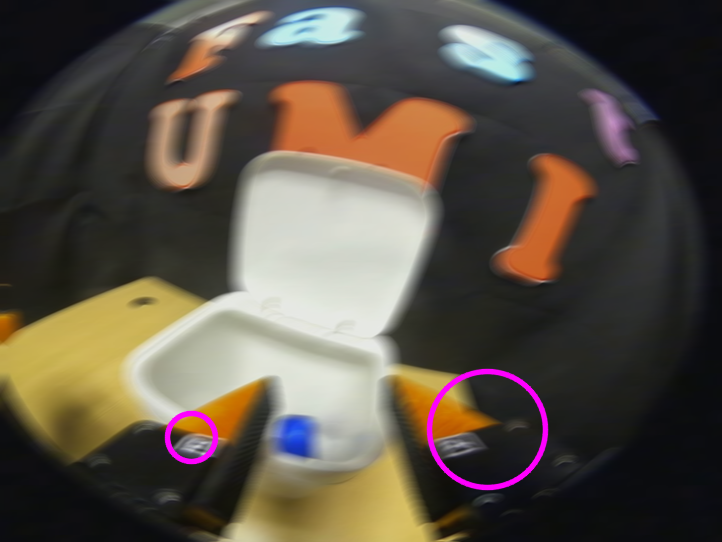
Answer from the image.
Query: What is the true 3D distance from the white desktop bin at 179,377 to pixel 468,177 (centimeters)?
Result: 49.8 centimetres
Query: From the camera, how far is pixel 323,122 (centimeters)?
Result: 35.9 centimetres
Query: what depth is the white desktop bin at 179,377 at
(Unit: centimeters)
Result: 16.2 centimetres
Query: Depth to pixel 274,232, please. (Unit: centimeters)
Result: 24.4 centimetres
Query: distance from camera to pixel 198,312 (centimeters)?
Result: 20.9 centimetres
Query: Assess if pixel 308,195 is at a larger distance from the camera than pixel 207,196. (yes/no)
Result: No
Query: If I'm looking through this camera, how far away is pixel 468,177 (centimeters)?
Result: 36.7 centimetres
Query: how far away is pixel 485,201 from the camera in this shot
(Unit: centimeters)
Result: 38.0 centimetres
